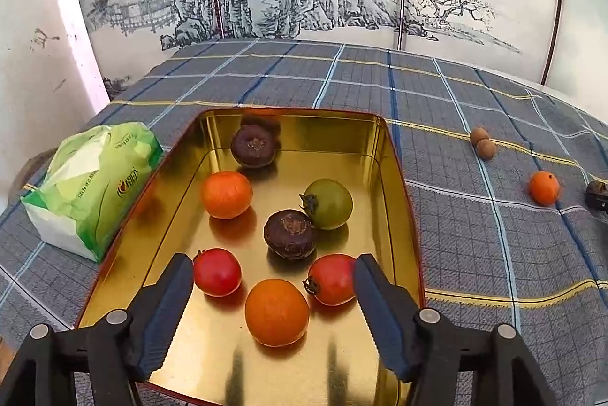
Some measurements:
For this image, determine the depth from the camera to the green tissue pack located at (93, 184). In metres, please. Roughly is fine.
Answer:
0.19 m
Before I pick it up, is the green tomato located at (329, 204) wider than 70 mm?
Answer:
no
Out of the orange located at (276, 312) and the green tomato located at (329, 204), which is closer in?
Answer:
the orange
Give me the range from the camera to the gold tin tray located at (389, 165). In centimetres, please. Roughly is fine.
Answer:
21 cm
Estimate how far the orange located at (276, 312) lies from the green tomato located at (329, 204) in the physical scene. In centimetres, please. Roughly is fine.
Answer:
8 cm
